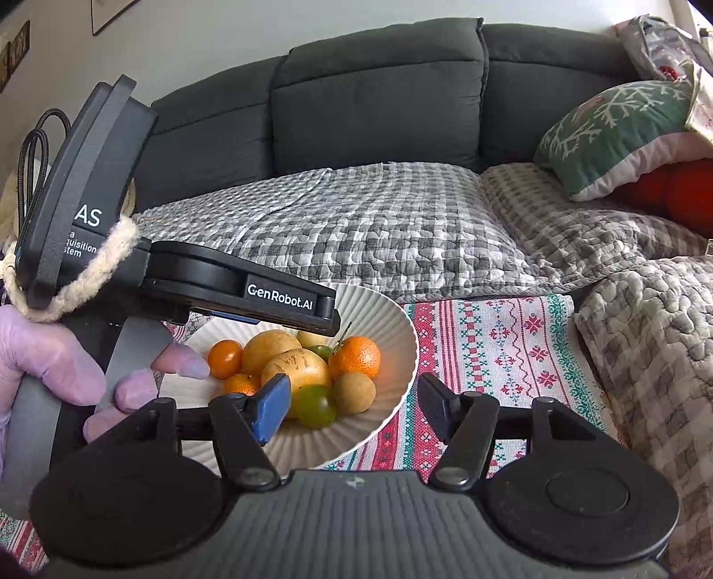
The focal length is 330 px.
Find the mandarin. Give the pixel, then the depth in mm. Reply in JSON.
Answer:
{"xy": [355, 356], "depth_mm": 225}

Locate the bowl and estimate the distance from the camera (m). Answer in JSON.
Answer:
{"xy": [403, 356], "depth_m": 0.232}

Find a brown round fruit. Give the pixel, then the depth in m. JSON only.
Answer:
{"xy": [354, 392], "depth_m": 0.200}

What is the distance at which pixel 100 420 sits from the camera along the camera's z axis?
0.095m

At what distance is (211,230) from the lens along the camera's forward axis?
475mm

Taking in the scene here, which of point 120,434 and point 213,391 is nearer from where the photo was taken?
point 120,434

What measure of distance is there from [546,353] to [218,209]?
2.159ft

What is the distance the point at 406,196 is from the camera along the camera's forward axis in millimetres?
509

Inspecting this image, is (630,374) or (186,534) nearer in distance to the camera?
(186,534)

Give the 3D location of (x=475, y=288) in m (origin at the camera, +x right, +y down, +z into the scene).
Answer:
(0.116, -0.014, 0.301)

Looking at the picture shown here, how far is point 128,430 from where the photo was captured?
2.51 inches

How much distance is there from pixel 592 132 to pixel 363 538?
18.87 inches

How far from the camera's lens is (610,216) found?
0.285 m

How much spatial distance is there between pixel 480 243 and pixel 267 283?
275mm

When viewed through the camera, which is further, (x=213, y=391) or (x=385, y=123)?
(x=385, y=123)

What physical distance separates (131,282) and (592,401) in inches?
11.28

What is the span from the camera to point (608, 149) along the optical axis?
0.284 meters

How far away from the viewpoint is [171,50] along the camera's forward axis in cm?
93.3

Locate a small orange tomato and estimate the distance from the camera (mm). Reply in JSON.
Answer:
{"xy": [224, 357], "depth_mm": 262}

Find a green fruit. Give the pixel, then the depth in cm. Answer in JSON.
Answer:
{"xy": [315, 406], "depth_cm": 20.6}

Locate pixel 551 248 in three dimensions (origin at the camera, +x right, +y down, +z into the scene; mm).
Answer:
(220, -61, 319)

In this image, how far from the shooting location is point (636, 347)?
189 mm
